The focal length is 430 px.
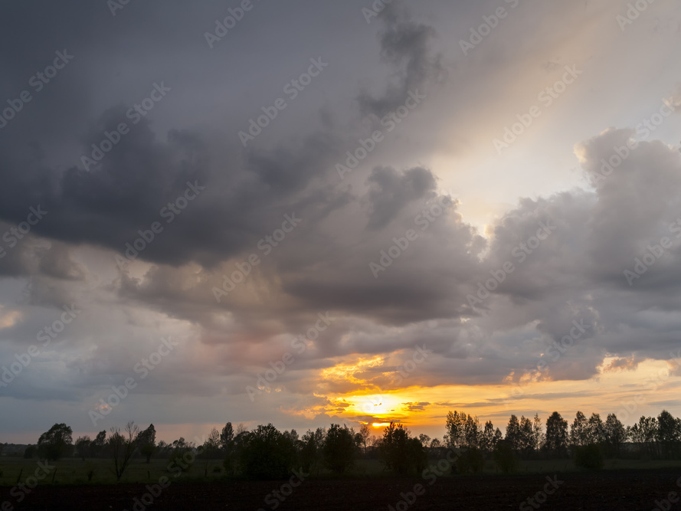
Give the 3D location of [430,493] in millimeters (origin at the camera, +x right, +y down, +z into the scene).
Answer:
(8553, 23089, 40736)

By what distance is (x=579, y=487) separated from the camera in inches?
1821

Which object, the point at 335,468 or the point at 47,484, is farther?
the point at 335,468

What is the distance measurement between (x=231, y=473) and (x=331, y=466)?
2004 centimetres

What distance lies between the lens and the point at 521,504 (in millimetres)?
30906

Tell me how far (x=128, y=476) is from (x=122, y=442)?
7737 millimetres

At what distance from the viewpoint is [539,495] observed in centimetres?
3760

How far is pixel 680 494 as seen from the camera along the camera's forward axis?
36.2 m

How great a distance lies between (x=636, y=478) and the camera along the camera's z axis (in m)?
61.2

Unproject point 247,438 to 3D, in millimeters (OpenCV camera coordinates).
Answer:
(-15053, 30238, 68190)

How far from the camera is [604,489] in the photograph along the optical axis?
42.6 meters

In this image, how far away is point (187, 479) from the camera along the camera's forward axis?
191 feet

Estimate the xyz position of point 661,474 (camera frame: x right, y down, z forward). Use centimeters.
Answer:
(5130, 3577, 6975)

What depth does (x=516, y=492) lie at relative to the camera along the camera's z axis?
40090 millimetres

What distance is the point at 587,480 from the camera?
59.5 metres

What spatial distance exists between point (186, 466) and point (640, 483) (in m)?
64.6

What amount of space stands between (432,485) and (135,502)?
3570 cm

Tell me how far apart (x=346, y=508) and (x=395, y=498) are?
854 cm

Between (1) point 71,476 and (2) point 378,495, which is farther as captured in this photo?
(1) point 71,476

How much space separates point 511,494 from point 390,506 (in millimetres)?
14546

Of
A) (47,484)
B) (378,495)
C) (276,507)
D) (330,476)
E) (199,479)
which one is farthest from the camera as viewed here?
(330,476)

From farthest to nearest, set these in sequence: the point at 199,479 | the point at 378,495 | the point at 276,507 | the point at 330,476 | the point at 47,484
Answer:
1. the point at 330,476
2. the point at 199,479
3. the point at 47,484
4. the point at 378,495
5. the point at 276,507

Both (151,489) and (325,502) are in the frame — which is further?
(151,489)
